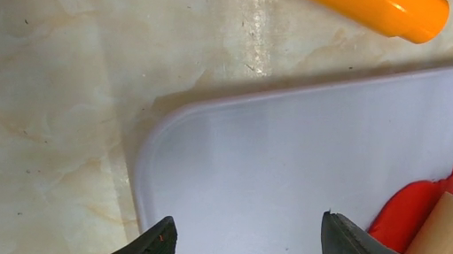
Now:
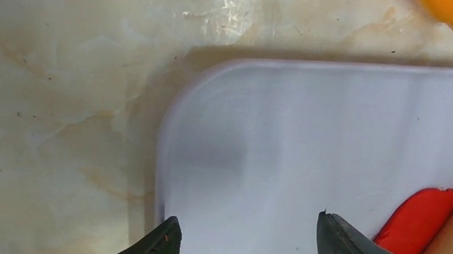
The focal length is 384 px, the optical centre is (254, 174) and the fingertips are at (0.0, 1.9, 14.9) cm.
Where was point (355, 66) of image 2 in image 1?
[310, 88]
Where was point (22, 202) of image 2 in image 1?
[41, 234]
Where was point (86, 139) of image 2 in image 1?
[82, 182]
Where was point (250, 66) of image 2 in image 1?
[208, 105]
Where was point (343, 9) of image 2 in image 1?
[290, 40]
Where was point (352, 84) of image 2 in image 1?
[311, 104]
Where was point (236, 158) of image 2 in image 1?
[210, 180]
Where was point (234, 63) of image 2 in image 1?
[192, 106]
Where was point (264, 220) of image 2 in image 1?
[249, 228]
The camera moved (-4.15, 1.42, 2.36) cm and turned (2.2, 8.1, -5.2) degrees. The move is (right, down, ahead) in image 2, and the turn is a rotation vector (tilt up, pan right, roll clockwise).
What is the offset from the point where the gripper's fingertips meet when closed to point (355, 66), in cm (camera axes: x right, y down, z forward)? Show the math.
Same point in image 1: (310, 88)
Lens distortion: small
Corrected for the turn = (310, 88) rotated by (-2.2, -8.1, 5.2) degrees = (262, 107)
Parallax in x = 262 - 355 = -93 px
Pixels from centre = 262 - 254 = 8 px
Depth = (focal length × move right - pixels from centre × move ahead) / parallax = (384 × (-4.15) - 8 × 2.36) / (-93) = (-1593.6 - 18.88) / (-93) = -1612.48 / (-93) = 17.3 cm
Right of the camera = (x - centre x) × depth / focal length = (355 - 254) × 17.3 / 384 = 4.6 cm
Down from the camera = (y - centre y) × depth / focal length = (66 - 174) × 17.3 / 384 = -4.9 cm
From the fingertips = (right, down, depth) - fingertips = (4.6, -4.9, 17.3) - (0.0, 1.9, 14.9) = (4.6, -6.8, 2.4) cm
Between the fingers? no
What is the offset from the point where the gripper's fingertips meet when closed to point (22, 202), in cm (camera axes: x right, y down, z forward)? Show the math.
Same point in image 1: (41, 234)
Lens distortion: small
Corrected for the turn = (41, 234) rotated by (-2.2, -8.1, 5.2) degrees = (-44, 232)
Parallax in x = -44 - 22 = -66 px
Pixels from centre = -44 - 254 = -298 px
Depth = (focal length × move right - pixels from centre × move ahead) / parallax = (384 × (-4.15) - (-298) × 2.36) / (-66) = (-1593.6 - (-703.28)) / (-66) = -890.32 / (-66) = 13.5 cm
Right of the camera = (x - centre x) × depth / focal length = (22 - 254) × 13.5 / 384 = -8.2 cm
Down from the camera = (y - centre y) × depth / focal length = (202 - 174) × 13.5 / 384 = 1.0 cm
From the fingertips = (right, down, depth) - fingertips = (-8.2, 1.0, 13.5) - (0.0, 1.9, 14.9) = (-8.2, -0.9, -1.4) cm
Between the fingers? no
